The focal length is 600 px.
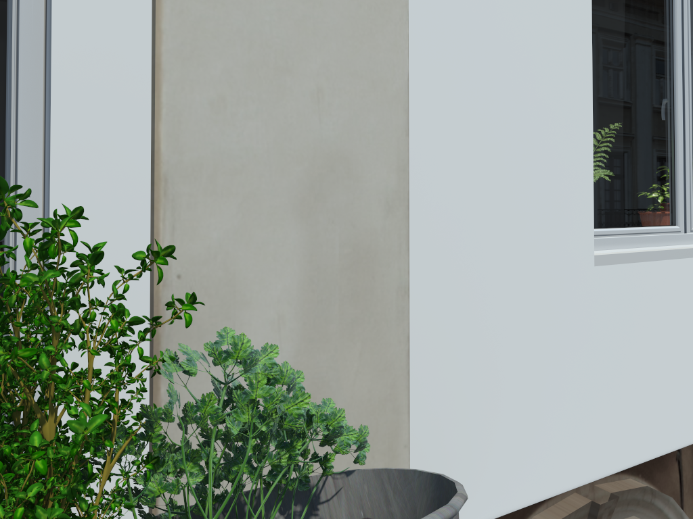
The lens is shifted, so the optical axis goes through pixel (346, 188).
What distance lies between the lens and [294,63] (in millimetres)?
1373

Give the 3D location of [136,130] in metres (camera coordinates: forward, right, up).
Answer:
(1.28, -0.45, 0.12)

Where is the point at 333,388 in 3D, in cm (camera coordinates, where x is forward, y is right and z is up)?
(141, -3, -47)

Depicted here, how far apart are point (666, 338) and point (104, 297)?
203cm

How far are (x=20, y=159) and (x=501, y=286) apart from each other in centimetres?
134

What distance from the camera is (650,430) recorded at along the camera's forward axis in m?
2.20

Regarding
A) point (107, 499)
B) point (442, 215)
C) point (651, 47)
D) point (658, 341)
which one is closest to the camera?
point (107, 499)

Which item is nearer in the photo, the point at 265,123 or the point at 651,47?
the point at 265,123

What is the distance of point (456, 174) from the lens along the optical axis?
1740mm

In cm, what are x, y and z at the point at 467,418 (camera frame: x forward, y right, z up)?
(174, 35, -67)

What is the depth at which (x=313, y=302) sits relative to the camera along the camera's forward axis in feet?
4.55

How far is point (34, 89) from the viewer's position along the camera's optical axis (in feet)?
4.21

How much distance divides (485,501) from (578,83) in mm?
1369

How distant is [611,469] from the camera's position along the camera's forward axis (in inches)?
81.9

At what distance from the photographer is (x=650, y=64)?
2.48 meters

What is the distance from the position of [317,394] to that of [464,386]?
55cm

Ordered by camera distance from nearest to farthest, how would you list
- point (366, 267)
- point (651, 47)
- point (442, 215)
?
point (366, 267) → point (442, 215) → point (651, 47)

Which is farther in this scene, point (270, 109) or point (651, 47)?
point (651, 47)

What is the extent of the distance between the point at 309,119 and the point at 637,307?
4.97 feet

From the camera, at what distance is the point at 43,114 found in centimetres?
132

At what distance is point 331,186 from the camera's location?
1419mm

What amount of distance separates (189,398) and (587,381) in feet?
4.60

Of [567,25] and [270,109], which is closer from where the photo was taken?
[270,109]
